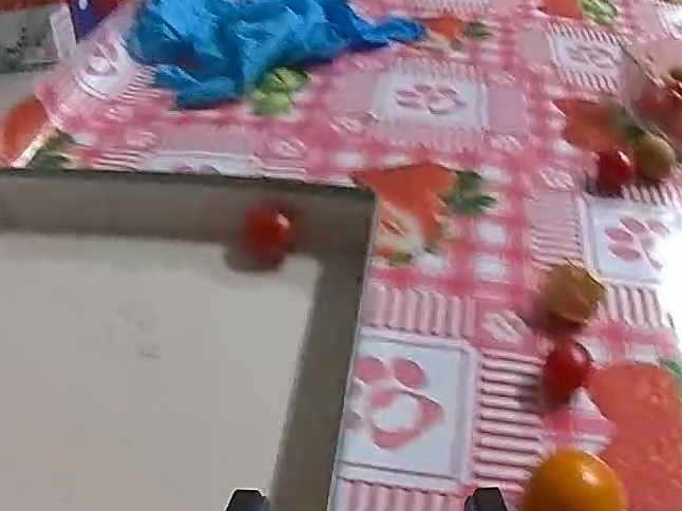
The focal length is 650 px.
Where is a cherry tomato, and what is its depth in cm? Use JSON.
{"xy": [565, 373], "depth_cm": 24.8}
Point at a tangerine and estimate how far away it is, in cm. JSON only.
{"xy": [571, 502], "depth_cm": 19.6}
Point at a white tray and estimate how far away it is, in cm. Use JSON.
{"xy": [49, 426], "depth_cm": 23.6}
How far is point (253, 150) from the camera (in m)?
0.368
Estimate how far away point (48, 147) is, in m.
0.360
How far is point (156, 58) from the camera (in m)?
0.439
